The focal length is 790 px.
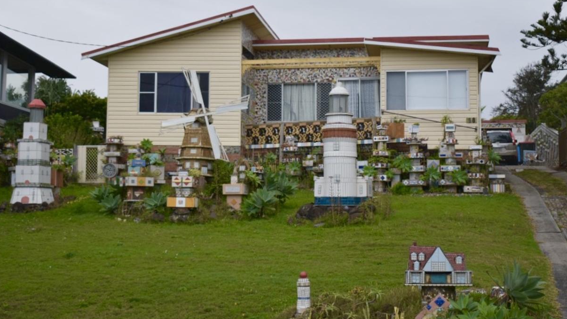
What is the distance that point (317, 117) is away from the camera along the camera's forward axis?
29839 millimetres

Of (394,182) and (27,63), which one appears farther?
(27,63)

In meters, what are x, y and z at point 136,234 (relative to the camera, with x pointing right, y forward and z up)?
(-3.65, 19.47, -1.86)

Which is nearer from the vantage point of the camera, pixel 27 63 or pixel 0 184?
pixel 0 184

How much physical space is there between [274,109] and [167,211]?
9313 mm

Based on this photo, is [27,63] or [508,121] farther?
[508,121]

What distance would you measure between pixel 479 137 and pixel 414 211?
7.16 meters

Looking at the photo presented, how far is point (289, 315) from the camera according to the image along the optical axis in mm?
11509

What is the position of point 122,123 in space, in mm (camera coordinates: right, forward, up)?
(-5899, 28742, 1305)

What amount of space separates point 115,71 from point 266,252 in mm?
14446

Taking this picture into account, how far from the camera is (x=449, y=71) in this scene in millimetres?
27945

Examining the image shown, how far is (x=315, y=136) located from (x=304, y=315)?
17.2 meters

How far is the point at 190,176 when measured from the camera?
21844mm

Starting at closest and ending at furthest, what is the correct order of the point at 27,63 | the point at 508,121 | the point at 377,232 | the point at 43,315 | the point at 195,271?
1. the point at 43,315
2. the point at 195,271
3. the point at 377,232
4. the point at 27,63
5. the point at 508,121

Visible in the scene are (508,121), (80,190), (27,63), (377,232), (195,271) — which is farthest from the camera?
(508,121)

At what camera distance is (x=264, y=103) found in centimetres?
3016

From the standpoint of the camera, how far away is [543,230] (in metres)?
19.3

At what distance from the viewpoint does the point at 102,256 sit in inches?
656

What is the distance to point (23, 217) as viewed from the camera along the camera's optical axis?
22127mm

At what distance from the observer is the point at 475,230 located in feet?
61.6

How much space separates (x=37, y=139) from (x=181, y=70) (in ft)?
22.4

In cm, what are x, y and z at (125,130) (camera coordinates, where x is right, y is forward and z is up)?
(-576, 2874, 106)

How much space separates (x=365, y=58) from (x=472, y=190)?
282 inches
